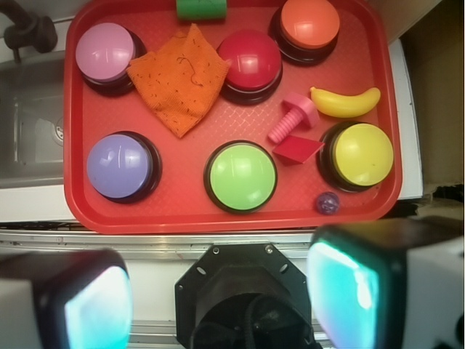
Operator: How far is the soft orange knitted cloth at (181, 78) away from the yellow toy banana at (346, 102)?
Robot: It comes to 19.5 cm.
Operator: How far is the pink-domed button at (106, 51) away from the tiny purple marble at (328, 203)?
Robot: It comes to 30.7 cm.
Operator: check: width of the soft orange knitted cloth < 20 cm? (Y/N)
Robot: Y
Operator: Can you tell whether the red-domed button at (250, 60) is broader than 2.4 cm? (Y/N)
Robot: Y
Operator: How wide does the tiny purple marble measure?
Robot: I'd say 2.7 cm.
